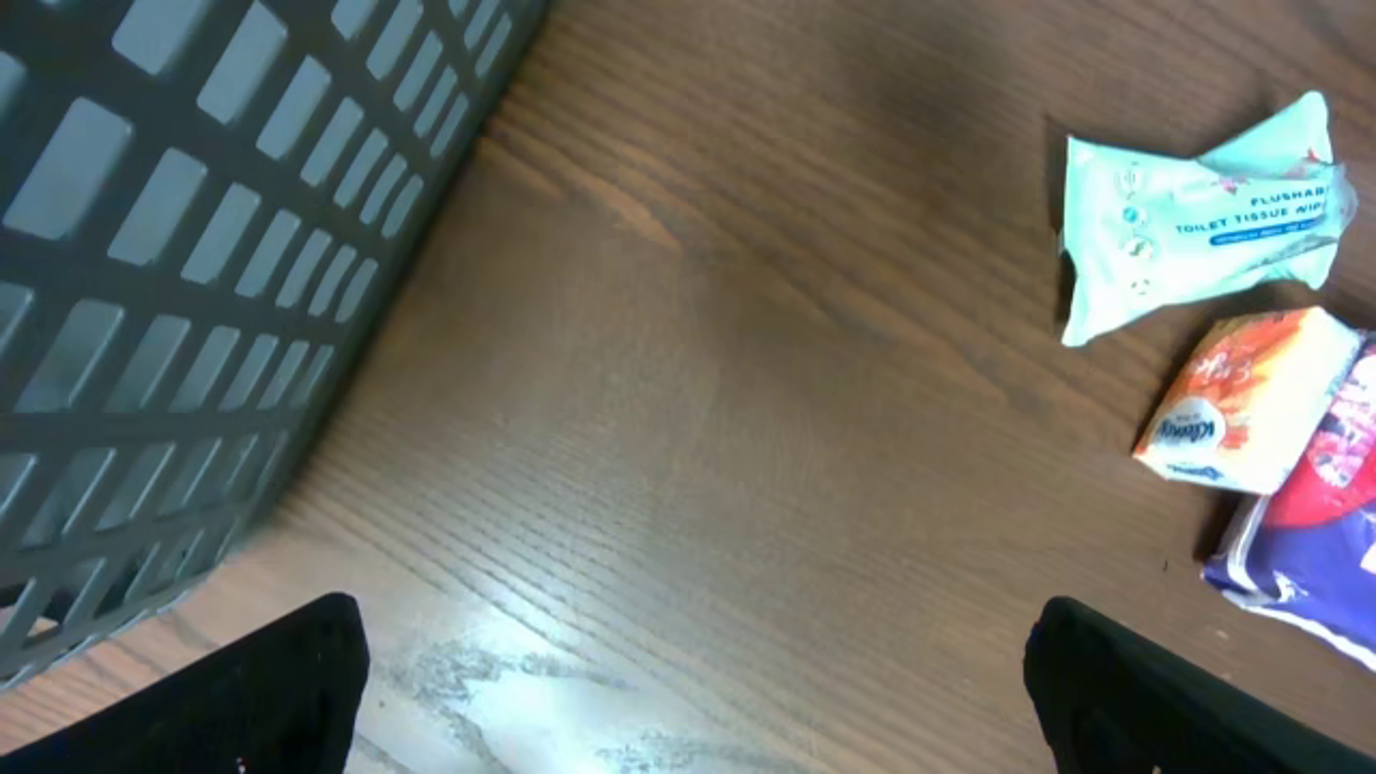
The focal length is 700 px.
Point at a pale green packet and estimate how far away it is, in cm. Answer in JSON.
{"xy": [1187, 228], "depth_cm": 27.8}
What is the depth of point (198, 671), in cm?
7.2
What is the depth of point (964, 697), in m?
0.30
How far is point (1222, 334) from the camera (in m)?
0.30
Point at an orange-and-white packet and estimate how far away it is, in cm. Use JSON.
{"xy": [1254, 388], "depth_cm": 26.8}
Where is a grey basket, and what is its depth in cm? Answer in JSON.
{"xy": [237, 132], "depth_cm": 16.2}
